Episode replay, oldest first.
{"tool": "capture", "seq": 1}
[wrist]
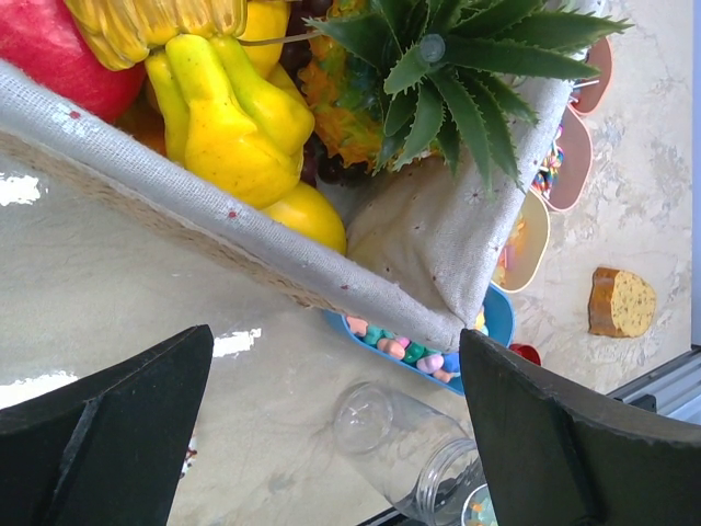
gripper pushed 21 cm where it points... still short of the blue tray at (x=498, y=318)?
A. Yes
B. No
B. No
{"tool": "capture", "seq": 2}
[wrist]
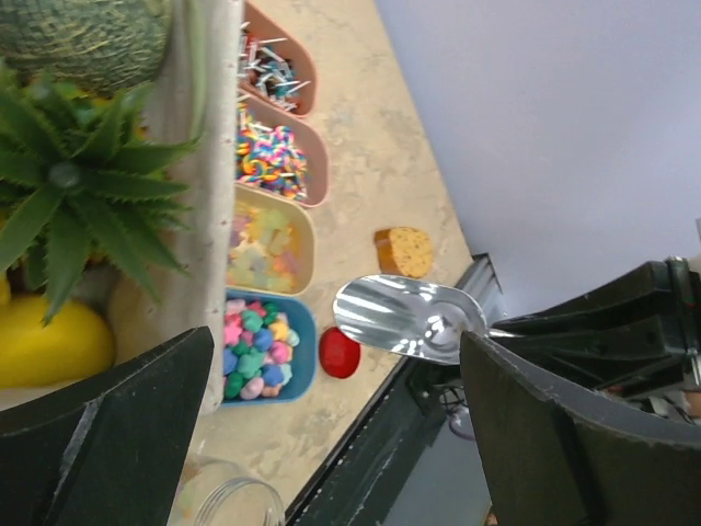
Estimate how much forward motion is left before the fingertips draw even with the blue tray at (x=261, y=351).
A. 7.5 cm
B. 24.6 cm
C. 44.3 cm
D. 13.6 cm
D. 13.6 cm
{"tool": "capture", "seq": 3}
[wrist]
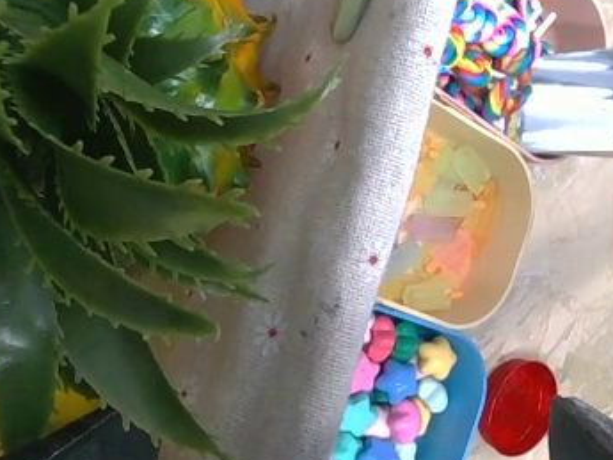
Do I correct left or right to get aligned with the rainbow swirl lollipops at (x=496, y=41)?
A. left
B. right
B. right
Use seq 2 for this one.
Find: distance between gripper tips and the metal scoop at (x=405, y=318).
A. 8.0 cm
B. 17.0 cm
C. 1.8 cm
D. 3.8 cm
B. 17.0 cm
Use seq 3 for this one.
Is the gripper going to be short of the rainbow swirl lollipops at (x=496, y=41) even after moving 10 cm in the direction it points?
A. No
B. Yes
B. Yes
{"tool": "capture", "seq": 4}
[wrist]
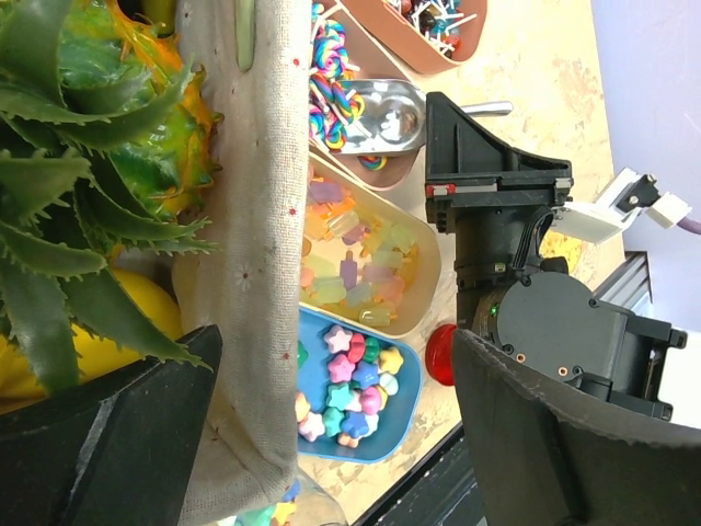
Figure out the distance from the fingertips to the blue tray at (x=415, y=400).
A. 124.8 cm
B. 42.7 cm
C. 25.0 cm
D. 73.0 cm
C. 25.0 cm
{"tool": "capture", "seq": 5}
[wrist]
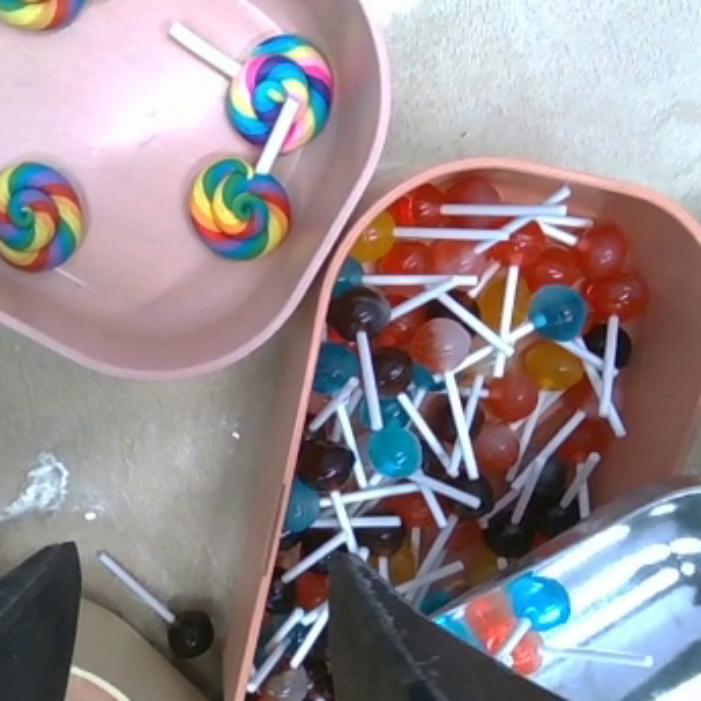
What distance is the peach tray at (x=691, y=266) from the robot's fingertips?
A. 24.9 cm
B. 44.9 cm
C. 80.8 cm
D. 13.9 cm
D. 13.9 cm
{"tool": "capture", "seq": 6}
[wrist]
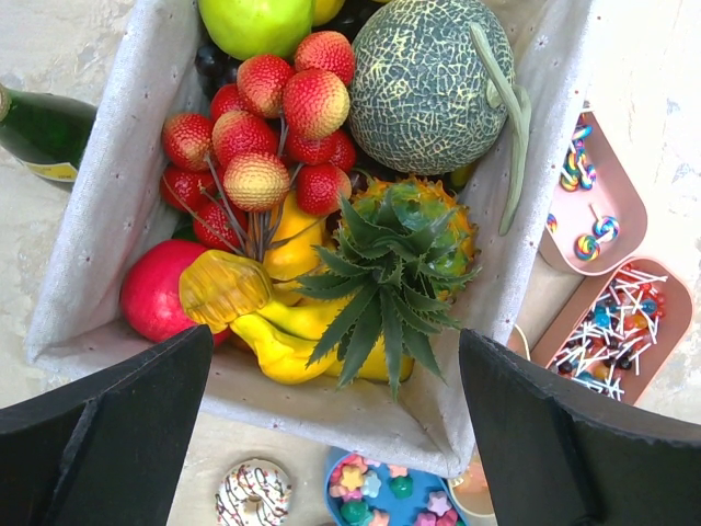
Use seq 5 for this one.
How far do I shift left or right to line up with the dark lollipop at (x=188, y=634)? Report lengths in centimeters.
Left by 0.9 cm
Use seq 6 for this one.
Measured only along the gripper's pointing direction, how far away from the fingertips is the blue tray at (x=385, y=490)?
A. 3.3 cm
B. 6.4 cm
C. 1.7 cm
A. 3.3 cm
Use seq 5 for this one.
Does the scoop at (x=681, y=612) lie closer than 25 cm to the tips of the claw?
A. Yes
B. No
A. Yes
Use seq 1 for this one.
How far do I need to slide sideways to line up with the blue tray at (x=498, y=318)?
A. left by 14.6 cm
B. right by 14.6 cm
B. right by 14.6 cm
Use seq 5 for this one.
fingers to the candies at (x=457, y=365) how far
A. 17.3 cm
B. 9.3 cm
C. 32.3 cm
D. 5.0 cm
B. 9.3 cm
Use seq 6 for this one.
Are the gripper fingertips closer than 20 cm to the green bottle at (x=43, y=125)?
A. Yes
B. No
B. No
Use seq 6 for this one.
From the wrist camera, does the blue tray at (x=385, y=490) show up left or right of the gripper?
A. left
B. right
B. right
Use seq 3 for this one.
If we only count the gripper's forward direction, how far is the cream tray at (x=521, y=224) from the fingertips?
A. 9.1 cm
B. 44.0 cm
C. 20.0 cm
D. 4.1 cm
C. 20.0 cm
